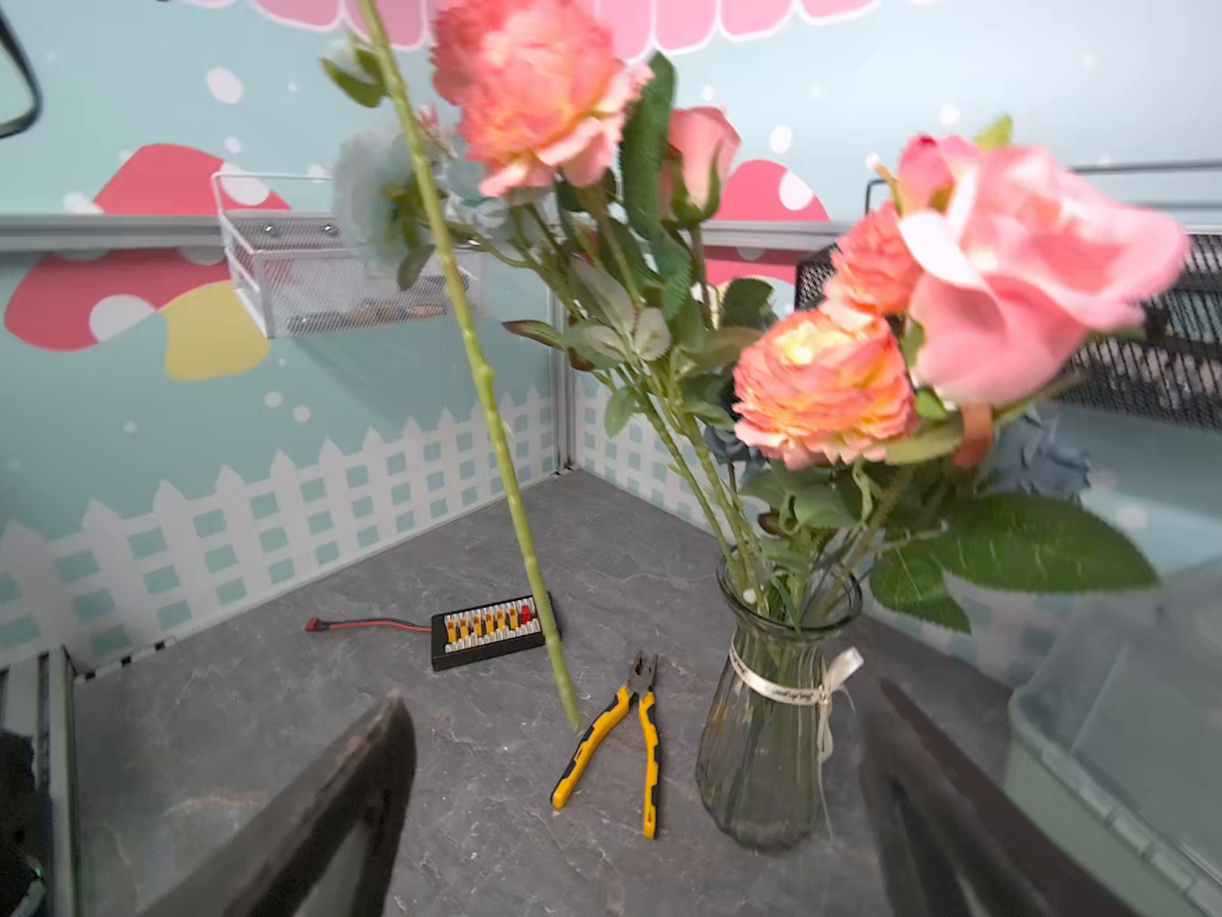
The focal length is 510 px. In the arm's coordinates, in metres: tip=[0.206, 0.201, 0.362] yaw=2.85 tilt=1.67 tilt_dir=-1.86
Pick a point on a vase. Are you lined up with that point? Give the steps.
Vase: pixel (767, 745)
Where the gripper would land if it went straight down: below the picture
Error right in the picture ≈ 0.106 m
Error up in the picture ≈ 0.207 m
Picture right, in the arm's axes = (cos(yaw), sin(yaw)) = (cos(2.85), sin(2.85)) = (-0.958, 0.287)
Picture up, in the arm's axes = (-sin(yaw), cos(yaw)) = (-0.287, -0.958)
Move = error right × picture right + error up × picture up = 0.106 × (-0.958, 0.287) + 0.207 × (-0.287, -0.958) = (-0.161, -0.168) m
Goal = tip + move = (0.206, 0.201) + (-0.161, -0.168) = (0.045, 0.033) m
Distance to move = √((-0.161)² + (-0.168)²) = 0.233 m
Lined up (within 0.02 m)? 0.233 ≥ 0.02, so no
